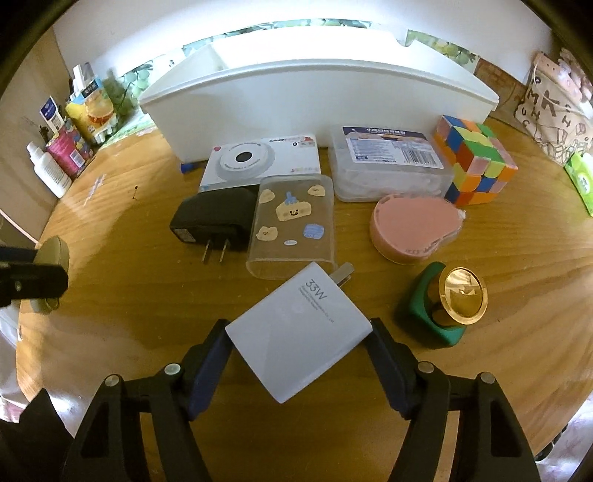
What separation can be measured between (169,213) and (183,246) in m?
0.04

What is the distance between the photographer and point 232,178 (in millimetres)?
149

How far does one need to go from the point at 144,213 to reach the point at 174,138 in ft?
0.24

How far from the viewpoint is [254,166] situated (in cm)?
14.9

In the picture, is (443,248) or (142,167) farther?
(142,167)

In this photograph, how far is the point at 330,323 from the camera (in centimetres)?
9.9

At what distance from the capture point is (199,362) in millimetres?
77

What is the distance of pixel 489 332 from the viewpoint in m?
0.11

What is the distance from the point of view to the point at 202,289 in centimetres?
13.9

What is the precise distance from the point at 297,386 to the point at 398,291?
0.08 m

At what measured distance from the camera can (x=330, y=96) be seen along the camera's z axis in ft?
0.43

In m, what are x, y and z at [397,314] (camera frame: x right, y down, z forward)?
(0.058, 0.031, 0.125)

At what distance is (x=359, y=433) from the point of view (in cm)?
9.8

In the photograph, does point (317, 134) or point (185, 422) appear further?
point (317, 134)

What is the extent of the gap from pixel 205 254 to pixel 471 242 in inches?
7.82

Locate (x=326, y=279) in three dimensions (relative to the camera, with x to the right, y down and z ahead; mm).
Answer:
(12, 8, 108)

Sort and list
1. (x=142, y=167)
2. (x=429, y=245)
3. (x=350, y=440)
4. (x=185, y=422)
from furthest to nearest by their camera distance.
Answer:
1. (x=142, y=167)
2. (x=429, y=245)
3. (x=350, y=440)
4. (x=185, y=422)

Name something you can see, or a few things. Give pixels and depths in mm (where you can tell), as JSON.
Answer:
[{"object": "large white bin", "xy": [318, 92], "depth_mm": 130}, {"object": "tin", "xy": [55, 252]}]
